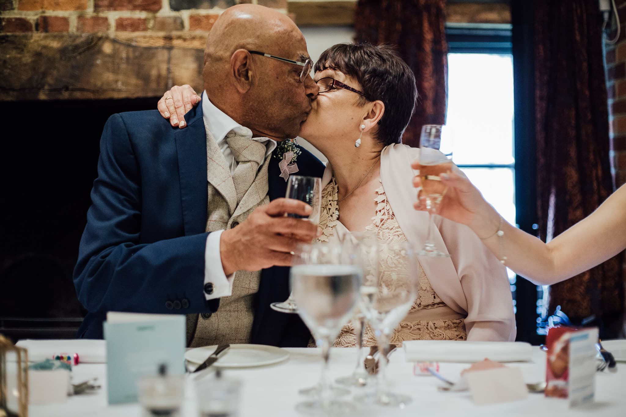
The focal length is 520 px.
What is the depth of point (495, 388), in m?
0.826
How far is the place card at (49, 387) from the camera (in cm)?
80.6
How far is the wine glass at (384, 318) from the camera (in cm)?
82.9
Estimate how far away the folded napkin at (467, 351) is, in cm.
108.3
